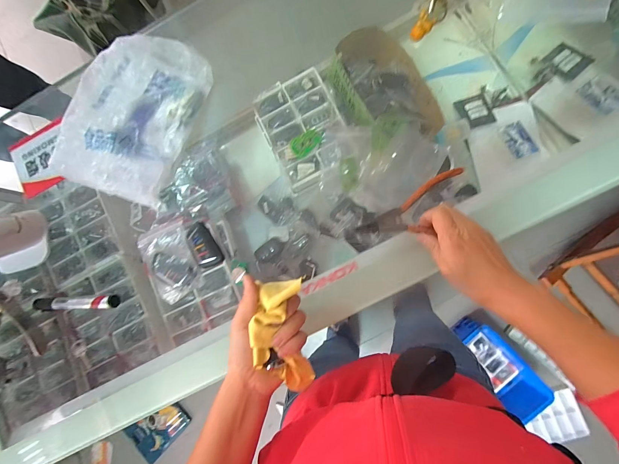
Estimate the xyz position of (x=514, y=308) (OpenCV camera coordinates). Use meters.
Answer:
(0.200, 0.074, 0.270)

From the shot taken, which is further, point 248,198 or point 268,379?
point 248,198

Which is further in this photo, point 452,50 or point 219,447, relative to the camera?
point 452,50

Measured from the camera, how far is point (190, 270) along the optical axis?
381 millimetres

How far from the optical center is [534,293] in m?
0.270

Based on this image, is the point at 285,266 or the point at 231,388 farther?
the point at 285,266

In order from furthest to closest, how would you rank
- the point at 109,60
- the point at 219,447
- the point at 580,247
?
the point at 580,247 > the point at 109,60 > the point at 219,447

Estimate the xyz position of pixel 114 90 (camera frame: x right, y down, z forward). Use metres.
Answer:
(-0.275, -0.200, 0.392)

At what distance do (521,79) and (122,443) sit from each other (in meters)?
1.978

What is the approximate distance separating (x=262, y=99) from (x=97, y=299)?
0.513 m

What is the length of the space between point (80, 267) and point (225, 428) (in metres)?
0.532

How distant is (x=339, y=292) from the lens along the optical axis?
37.3 cm

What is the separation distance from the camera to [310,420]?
11.61 inches

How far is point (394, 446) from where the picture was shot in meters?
0.177

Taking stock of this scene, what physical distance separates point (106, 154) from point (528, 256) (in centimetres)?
133.5

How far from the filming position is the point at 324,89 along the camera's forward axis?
2.066ft

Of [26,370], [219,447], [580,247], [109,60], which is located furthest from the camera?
[580,247]

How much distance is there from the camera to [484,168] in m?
0.606

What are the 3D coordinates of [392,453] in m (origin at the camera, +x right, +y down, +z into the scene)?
(0.051, 0.137, 0.172)

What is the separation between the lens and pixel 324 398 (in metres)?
0.352

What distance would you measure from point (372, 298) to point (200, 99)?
0.375 metres

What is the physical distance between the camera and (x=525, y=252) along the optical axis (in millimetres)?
1076
